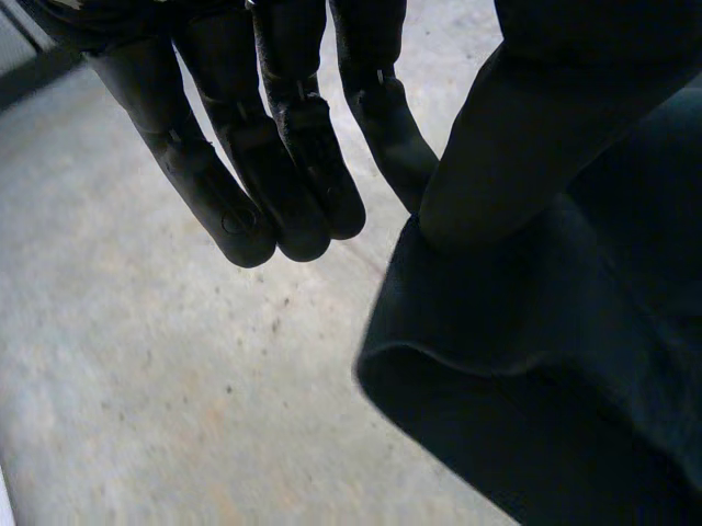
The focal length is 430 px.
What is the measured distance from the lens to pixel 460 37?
0.869m

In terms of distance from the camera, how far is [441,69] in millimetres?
830

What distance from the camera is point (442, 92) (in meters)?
0.795

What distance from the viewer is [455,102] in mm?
771

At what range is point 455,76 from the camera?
0.809 meters

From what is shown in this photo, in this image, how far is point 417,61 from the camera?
33.90 inches

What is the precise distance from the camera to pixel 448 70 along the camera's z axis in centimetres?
82.3
